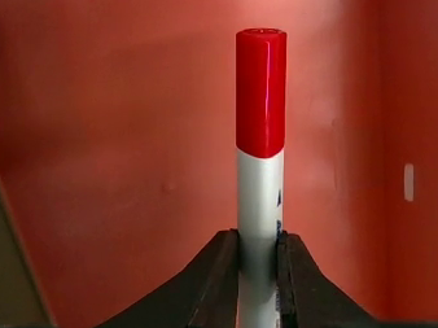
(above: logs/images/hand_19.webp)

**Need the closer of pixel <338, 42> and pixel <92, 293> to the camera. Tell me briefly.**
Pretty sure it's pixel <338, 42>.

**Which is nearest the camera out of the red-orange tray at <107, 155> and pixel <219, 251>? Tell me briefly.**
Pretty sure it's pixel <219, 251>.

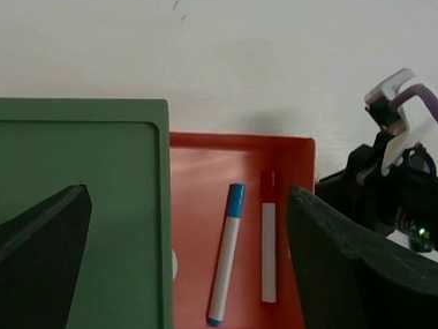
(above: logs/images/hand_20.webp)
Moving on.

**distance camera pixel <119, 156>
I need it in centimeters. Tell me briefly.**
The camera is 23.4 cm from pixel <119, 156>.

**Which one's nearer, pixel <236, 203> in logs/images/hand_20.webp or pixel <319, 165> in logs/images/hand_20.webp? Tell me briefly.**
It looks like pixel <236, 203> in logs/images/hand_20.webp is nearer.

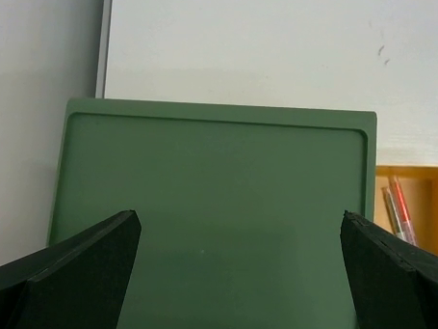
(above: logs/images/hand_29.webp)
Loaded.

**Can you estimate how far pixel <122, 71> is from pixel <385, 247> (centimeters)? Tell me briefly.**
roughly 46.4 cm

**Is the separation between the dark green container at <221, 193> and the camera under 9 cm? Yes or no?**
no

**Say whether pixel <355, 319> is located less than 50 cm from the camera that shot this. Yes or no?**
yes

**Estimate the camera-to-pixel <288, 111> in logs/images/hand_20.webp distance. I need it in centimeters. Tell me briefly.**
The camera is 50.6 cm from pixel <288, 111> in logs/images/hand_20.webp.

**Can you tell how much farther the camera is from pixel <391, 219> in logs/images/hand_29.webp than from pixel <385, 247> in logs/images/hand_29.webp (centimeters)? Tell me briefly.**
Pixel <391, 219> in logs/images/hand_29.webp sits 31.5 cm further back.

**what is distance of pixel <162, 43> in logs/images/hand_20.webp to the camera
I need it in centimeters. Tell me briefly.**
The depth is 47.0 cm.

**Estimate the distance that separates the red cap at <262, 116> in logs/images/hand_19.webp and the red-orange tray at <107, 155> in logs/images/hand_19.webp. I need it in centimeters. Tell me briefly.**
It comes to 11.2 cm.

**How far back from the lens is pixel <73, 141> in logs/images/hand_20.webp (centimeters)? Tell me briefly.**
The depth is 22.7 cm.

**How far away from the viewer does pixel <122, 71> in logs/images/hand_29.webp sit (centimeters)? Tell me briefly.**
About 50.5 cm from the camera.

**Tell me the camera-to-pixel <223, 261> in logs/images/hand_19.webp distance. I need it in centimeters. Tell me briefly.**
11.5 cm or so.

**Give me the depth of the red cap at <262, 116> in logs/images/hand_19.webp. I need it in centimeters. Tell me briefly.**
11.9 cm from the camera.

